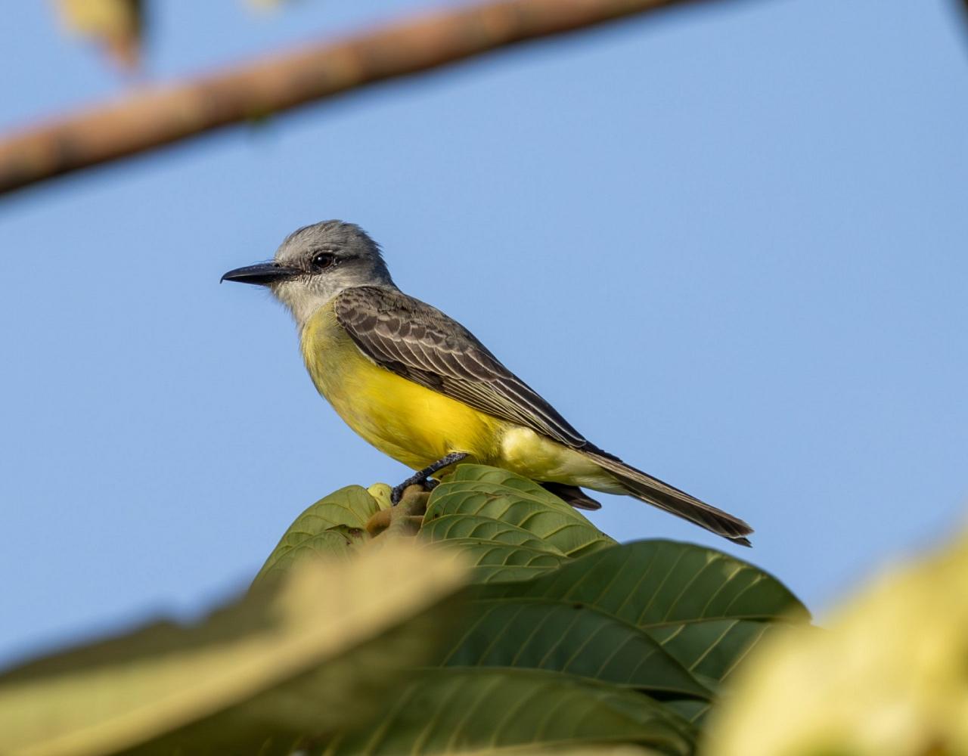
Guess how far the bird is from the lens.
Options: 288.0 cm | 135.0 cm | 63.3 cm
Answer:
63.3 cm
please estimate depth for the point at (570, 7)
Options: 24.6 cm | 39.7 cm | 15.3 cm
Answer:
24.6 cm
How far back from the point at (700, 613) is the point at (494, 395) along the optical axis?
Options: 32.6 cm | 63.7 cm
Answer:
32.6 cm
What is the depth value of the point at (440, 432)?
Options: 31.7 cm | 60.2 cm
Answer:
60.2 cm
Could you work out the distance between the bird at (439, 382) and the point at (570, 7)?
Options: 22.3 cm | 39.1 cm
Answer:
39.1 cm
How much is the distance from the point at (440, 432) to the point at (700, 613)?
Options: 30.2 cm | 46.1 cm
Answer:
30.2 cm
